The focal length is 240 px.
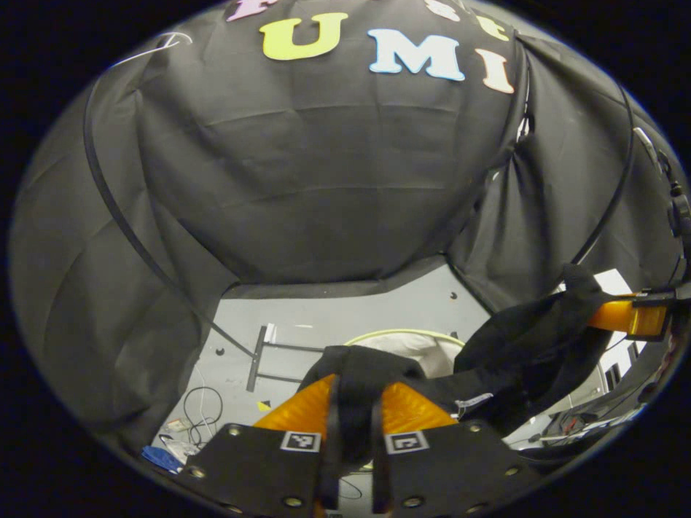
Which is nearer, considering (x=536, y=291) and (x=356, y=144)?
(x=356, y=144)

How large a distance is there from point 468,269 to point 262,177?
111.6 cm

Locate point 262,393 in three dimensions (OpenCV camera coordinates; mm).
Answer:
(-315, 571, 694)

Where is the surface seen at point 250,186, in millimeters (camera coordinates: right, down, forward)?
(-346, -297, 757)

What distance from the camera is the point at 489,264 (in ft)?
3.599

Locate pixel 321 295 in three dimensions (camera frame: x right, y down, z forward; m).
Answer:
(-0.111, 0.192, 1.066)

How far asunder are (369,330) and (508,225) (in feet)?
3.032

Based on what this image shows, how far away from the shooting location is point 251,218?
2.748 feet

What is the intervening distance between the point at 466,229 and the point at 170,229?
4.702 ft

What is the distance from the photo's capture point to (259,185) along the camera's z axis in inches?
29.93

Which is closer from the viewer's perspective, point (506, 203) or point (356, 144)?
point (356, 144)

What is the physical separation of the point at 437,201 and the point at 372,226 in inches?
12.58

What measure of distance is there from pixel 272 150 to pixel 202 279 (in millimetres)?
683

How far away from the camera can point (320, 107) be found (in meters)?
0.612

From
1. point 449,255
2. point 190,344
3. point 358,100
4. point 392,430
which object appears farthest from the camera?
point 449,255

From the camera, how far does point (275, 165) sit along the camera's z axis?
72.5 cm

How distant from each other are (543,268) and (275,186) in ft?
4.248

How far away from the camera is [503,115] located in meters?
0.667

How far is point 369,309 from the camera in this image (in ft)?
3.311

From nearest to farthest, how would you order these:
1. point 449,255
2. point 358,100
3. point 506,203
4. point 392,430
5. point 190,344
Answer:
point 392,430 → point 358,100 → point 190,344 → point 506,203 → point 449,255

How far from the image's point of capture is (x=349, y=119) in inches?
25.91

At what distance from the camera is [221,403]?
0.646 m

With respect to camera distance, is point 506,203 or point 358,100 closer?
point 358,100
